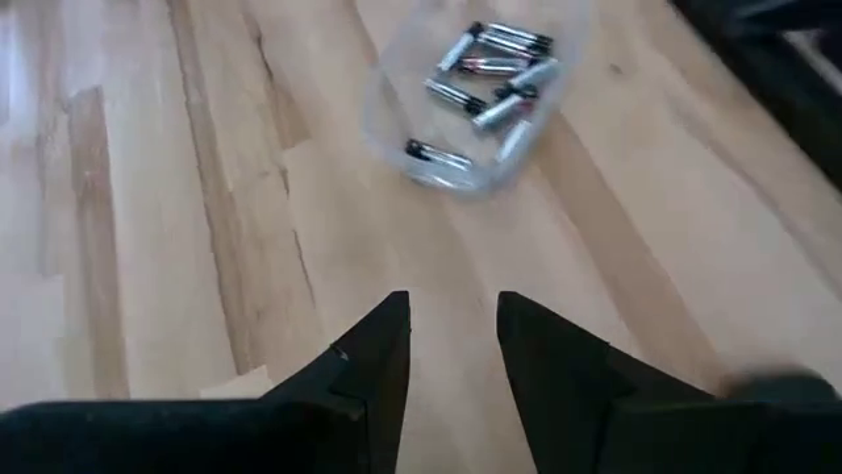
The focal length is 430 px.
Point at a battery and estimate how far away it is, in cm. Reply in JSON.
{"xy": [425, 152], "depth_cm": 26.6}
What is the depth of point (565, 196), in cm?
24.3
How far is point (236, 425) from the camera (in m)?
0.034
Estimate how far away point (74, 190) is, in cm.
32.1
